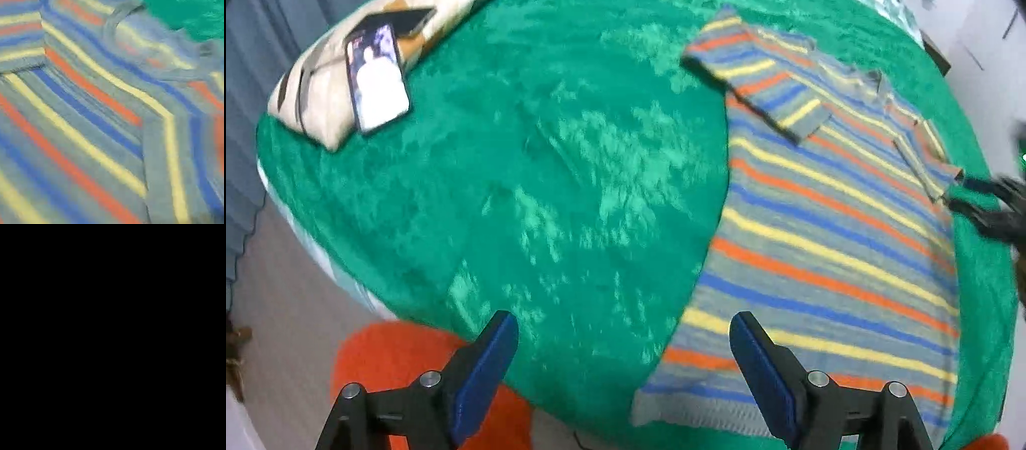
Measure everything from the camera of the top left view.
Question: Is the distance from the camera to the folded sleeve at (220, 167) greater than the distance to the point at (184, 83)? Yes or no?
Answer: no

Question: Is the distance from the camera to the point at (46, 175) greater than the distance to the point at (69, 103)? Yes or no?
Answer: no

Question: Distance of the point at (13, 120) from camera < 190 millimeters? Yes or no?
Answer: no

